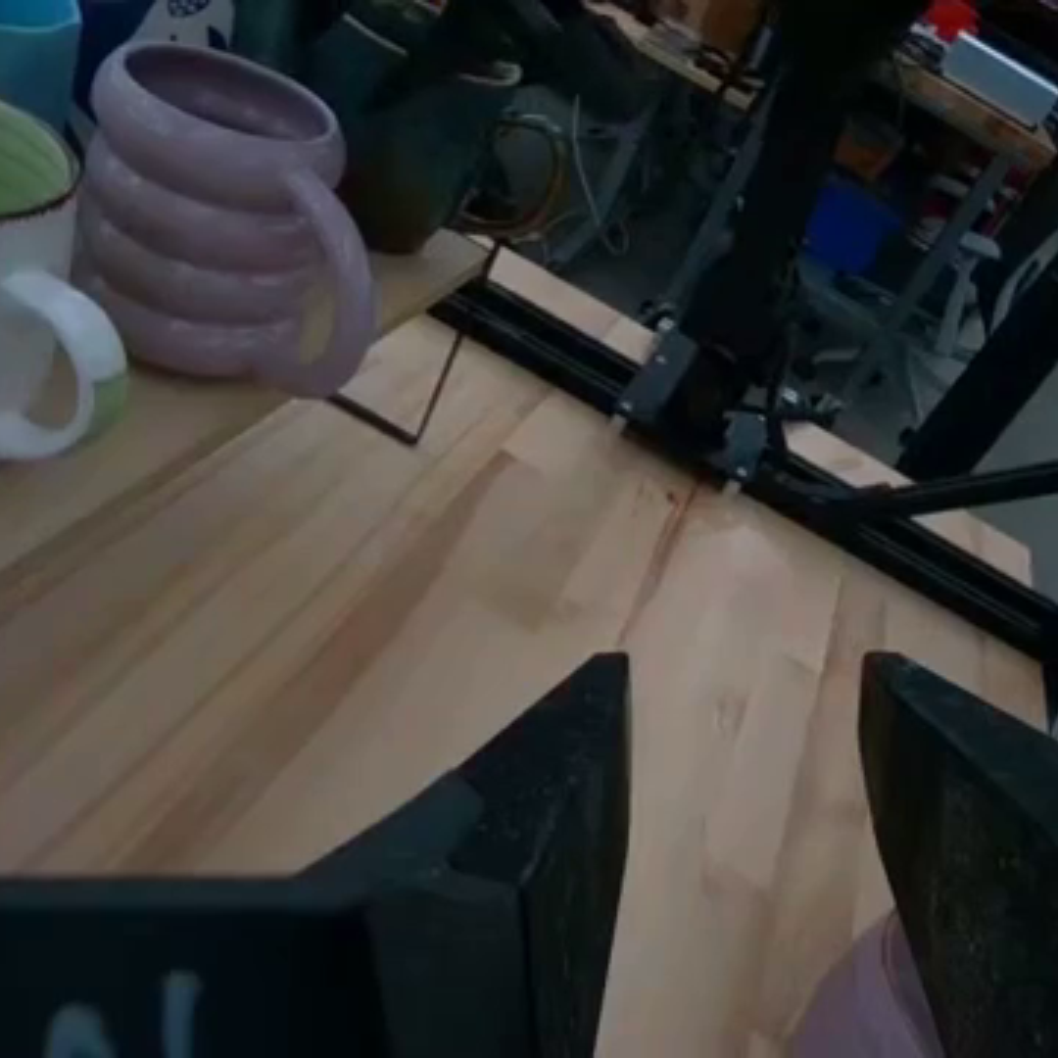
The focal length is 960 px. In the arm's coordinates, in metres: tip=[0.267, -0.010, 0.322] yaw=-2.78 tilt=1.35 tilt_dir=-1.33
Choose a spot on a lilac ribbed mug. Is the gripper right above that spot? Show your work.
Lilac ribbed mug: pixel (216, 233)
Spot straight below the gripper: below the picture
Error right in the picture ≈ -0.140 m
Error up in the picture ≈ 0.254 m
Picture right, in the arm's axes = (cos(yaw), sin(yaw)) = (cos(-2.78), sin(-2.78)) = (-0.935, -0.354)
Picture up, in the arm's axes = (-sin(yaw), cos(yaw)) = (0.354, -0.935)
Move = error right × picture right + error up × picture up = -0.140 × (-0.935, -0.354) + 0.254 × (0.354, -0.935) = (0.221, -0.188) m
New position = tip + move = (0.267, -0.010) + (0.221, -0.188) = (0.488, -0.198) m
Length of the move = √(0.221² + (-0.188)²) = 0.290 m
Lined up (within 0.02 m)? 0.290 ≥ 0.02, so no
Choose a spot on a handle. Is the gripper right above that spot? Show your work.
Handle: pixel (13, 439)
Spot straight below the gripper: below the picture
Error right in the picture ≈ -0.156 m
Error up in the picture ≈ 0.166 m
Picture right, in the arm's axes = (cos(yaw), sin(yaw)) = (cos(-2.78), sin(-2.78)) = (-0.935, -0.354)
Picture up, in the arm's axes = (-sin(yaw), cos(yaw)) = (0.354, -0.935)
Move = error right × picture right + error up × picture up = -0.156 × (-0.935, -0.354) + 0.166 × (0.354, -0.935) = (0.205, -0.100) m
New position = tip + move = (0.267, -0.010) + (0.205, -0.100) = (0.472, -0.110) m
Length of the move = √(0.205² + (-0.100)²) = 0.228 m
Lined up (within 0.02 m)? 0.228 ≥ 0.02, so no
